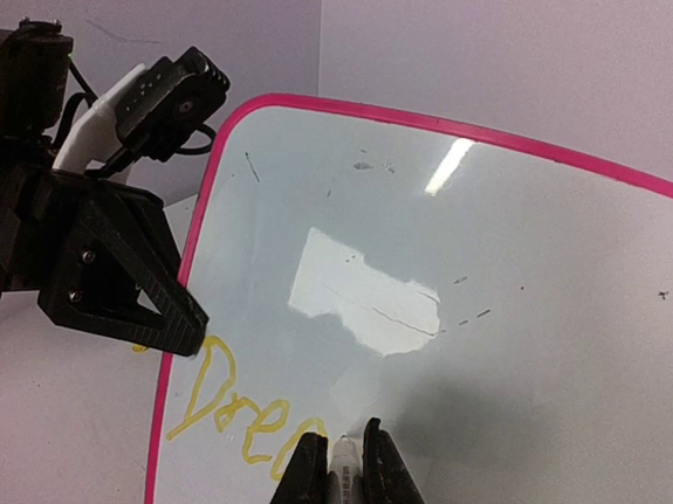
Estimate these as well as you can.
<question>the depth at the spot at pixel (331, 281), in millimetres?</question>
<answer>Approximately 150 mm.</answer>
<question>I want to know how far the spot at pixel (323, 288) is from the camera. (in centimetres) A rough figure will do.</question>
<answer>Roughly 15 cm.</answer>
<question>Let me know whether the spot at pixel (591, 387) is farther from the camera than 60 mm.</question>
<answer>Yes</answer>
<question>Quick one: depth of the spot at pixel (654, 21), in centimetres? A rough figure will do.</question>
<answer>Maybe 32 cm.</answer>
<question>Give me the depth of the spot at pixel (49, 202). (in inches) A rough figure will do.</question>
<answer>Roughly 6 in from the viewpoint.</answer>
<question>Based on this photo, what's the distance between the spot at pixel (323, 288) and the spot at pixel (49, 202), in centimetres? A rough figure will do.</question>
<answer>The distance is about 12 cm.</answer>
